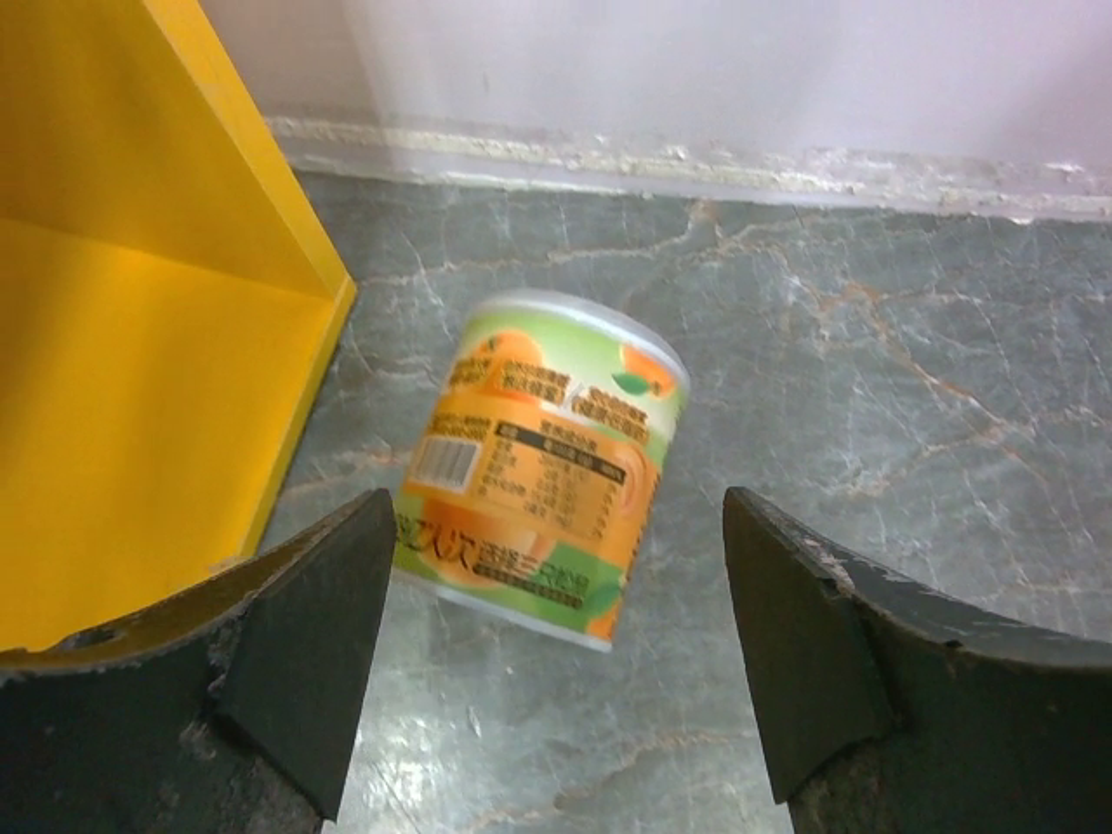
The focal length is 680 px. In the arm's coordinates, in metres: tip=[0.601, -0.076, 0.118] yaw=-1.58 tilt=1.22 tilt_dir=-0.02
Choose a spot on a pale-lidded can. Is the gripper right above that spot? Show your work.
Pale-lidded can: at (530, 482)
Where the gripper would land: (552, 524)
Error right in the image ≈ -0.006 m
Error up in the image ≈ 0.010 m
Image right, in the arm's axes = (cos(yaw), sin(yaw)) = (cos(-1.58), sin(-1.58)) = (-0.009, -1.000)
Image up, in the arm's axes = (-sin(yaw), cos(yaw)) = (1.000, -0.009)
Move = error right · image right + error up · image up = -0.006 · (-0.009, -1.000) + 0.010 · (1.000, -0.009) = (0.010, 0.006) m
Goal = tip + move = (0.601, -0.076) + (0.010, 0.006) = (0.611, -0.070) m
Distance to move = √(0.010² + 0.006²) = 0.012 m
Lined up (within 0.02 m)? 0.012 < 0.02, so yes
